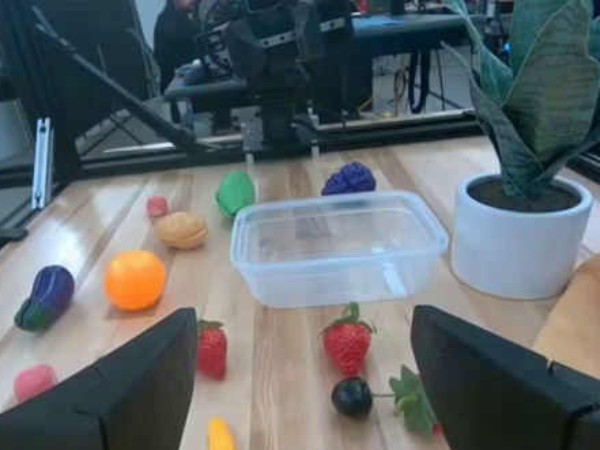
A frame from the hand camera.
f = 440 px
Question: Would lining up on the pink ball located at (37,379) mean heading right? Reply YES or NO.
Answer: NO

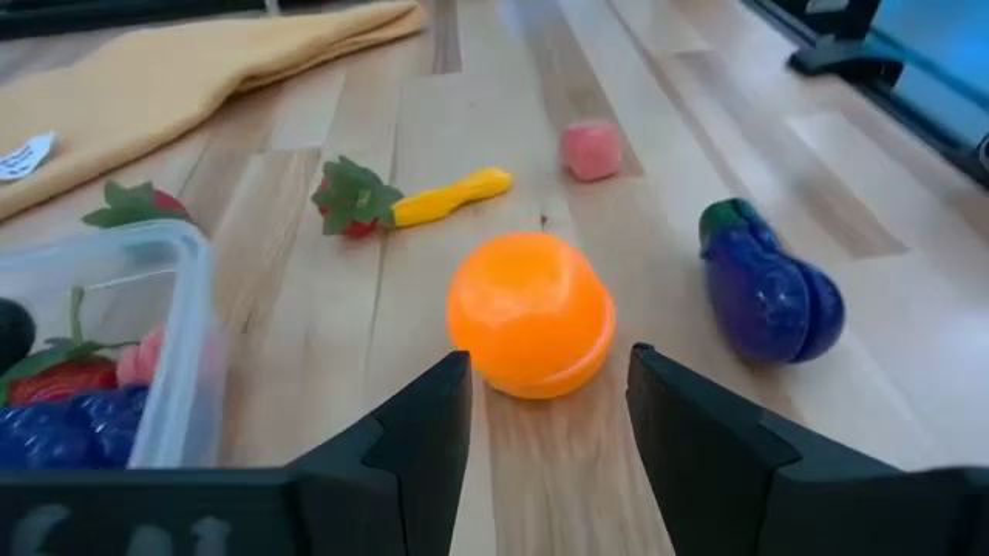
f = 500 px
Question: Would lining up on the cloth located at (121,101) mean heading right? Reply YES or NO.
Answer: NO

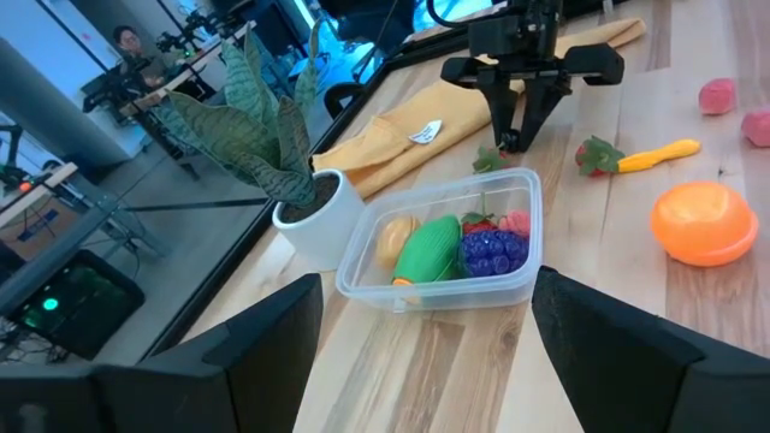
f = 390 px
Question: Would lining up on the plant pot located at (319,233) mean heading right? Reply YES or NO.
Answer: NO

